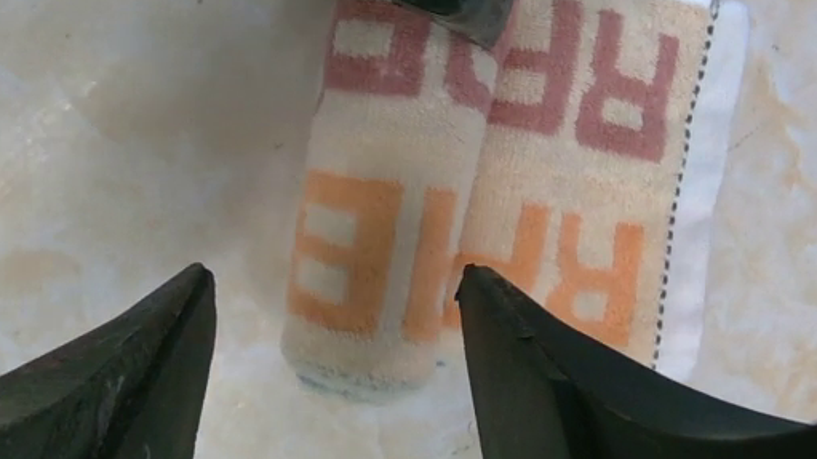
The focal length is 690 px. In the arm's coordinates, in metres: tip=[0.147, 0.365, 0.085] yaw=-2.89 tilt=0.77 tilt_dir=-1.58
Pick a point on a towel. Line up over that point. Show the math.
Towel: pixel (522, 157)
Spot straight below the gripper: (312, 244)
Gap right in the picture ≈ 0.067 m
Gap up in the picture ≈ 0.021 m
Picture right, in the arm's axes = (cos(yaw), sin(yaw)) = (cos(-2.89), sin(-2.89)) = (-0.969, -0.249)
Picture up, in the arm's axes = (-sin(yaw), cos(yaw)) = (0.249, -0.969)
Move = gap right · picture right + gap up · picture up = 0.067 · (-0.969, -0.249) + 0.021 · (0.249, -0.969) = (-0.060, -0.037) m
New position = tip + move = (0.147, 0.365) + (-0.060, -0.037) = (0.087, 0.328) m
Length of the move = √((-0.060)² + (-0.037)²) = 0.070 m
Lined up before moving (within 0.02 m)? 0.070 ≥ 0.02, so no
